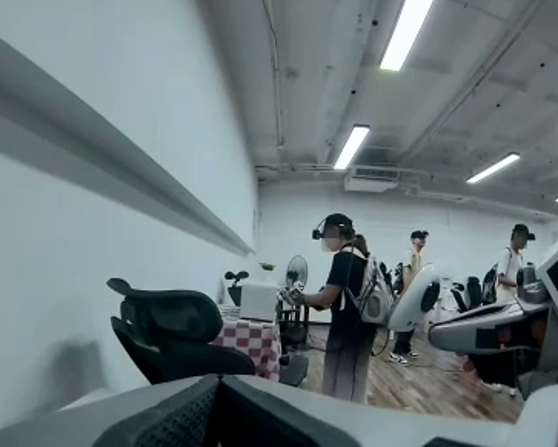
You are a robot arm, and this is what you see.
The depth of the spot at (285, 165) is 185.6in.
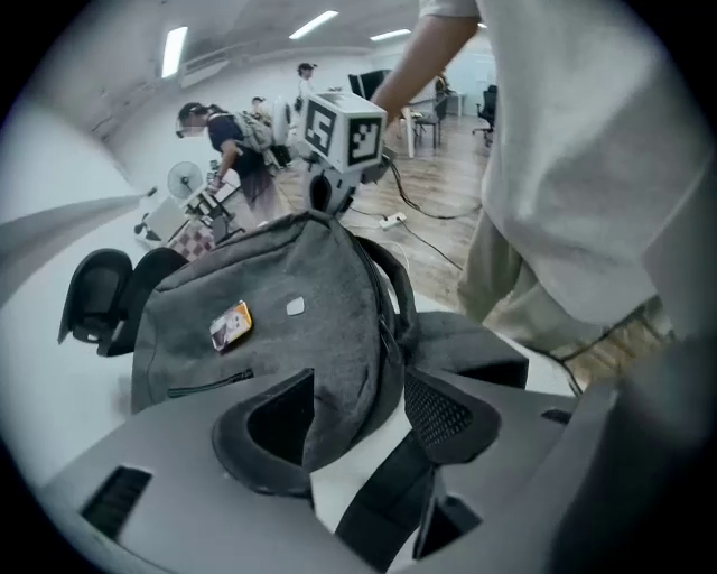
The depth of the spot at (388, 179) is 70.5in.
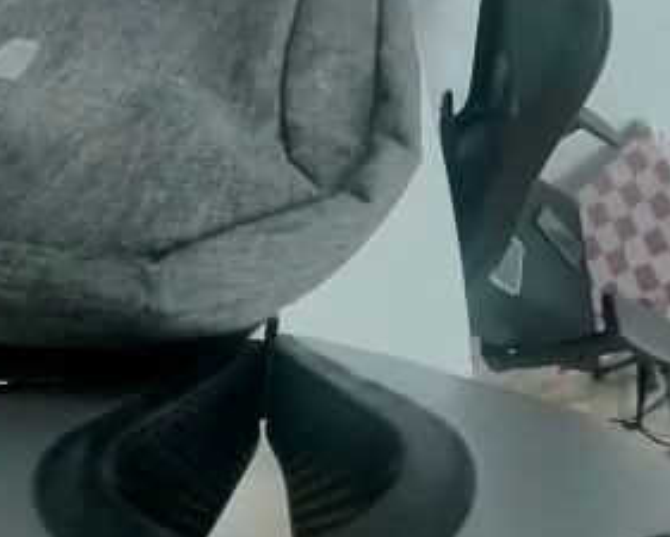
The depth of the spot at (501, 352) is 29.2in.
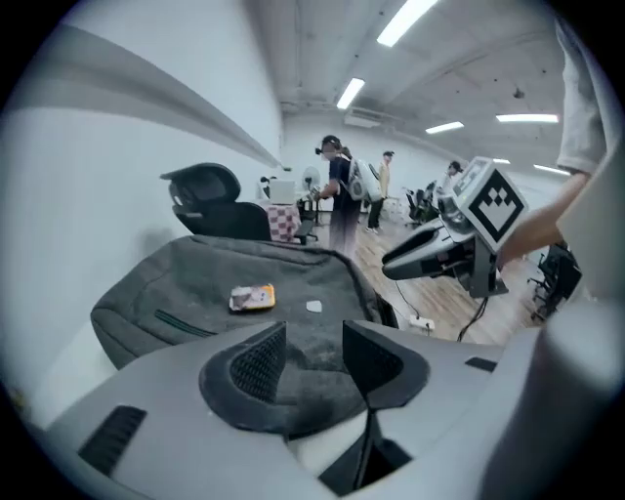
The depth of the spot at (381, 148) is 158.2in.
